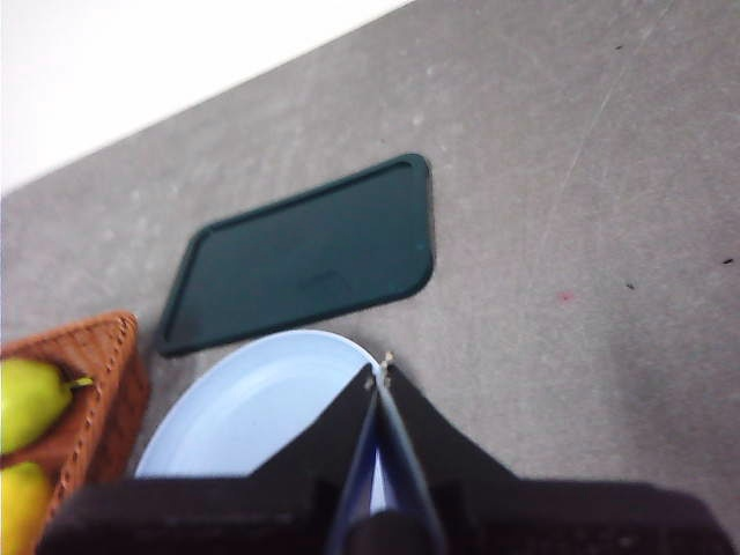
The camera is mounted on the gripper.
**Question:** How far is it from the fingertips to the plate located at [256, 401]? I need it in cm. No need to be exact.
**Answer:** 29 centimetres

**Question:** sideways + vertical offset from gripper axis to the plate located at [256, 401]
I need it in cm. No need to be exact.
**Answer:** 9 centimetres to the left; 16 centimetres down

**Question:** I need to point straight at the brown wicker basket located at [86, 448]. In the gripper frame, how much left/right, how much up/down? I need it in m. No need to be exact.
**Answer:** 0.20 metres to the left; 0.16 metres down

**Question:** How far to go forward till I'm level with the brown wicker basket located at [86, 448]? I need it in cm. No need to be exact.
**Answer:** 18 centimetres

